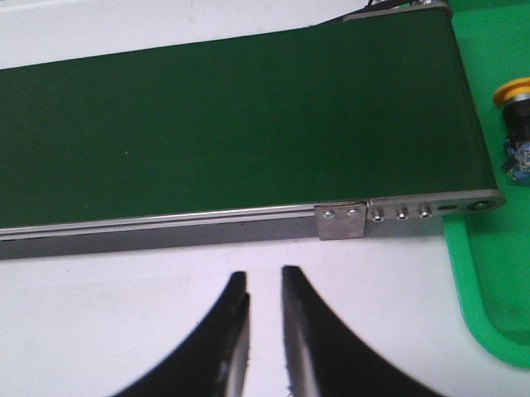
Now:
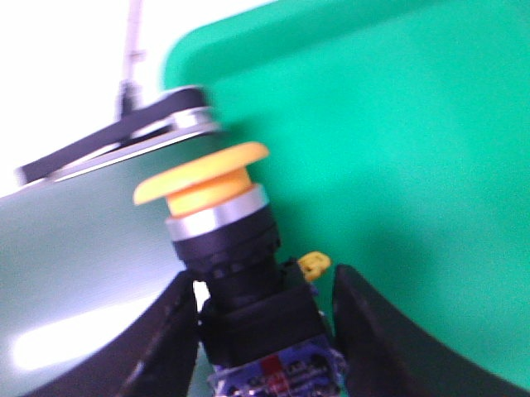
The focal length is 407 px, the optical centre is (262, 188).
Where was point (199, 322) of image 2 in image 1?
on the gripper
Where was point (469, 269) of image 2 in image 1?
out of view
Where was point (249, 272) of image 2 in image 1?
moved
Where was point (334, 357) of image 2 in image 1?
on the gripper
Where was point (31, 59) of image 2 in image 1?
out of view
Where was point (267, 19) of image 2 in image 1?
out of view
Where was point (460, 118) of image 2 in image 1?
out of view
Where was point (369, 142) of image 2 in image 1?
out of view
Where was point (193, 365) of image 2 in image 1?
on the gripper
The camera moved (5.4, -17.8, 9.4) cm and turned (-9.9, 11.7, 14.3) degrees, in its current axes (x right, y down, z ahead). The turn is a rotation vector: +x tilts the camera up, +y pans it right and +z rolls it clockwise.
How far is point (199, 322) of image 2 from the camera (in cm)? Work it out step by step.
Match in image 1: it moves with the camera, so can't triangulate
Estimated depth: about 8.4 cm
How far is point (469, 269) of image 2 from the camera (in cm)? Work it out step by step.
Match in image 1: out of view, so can't triangulate
Estimated depth: about 24.3 cm
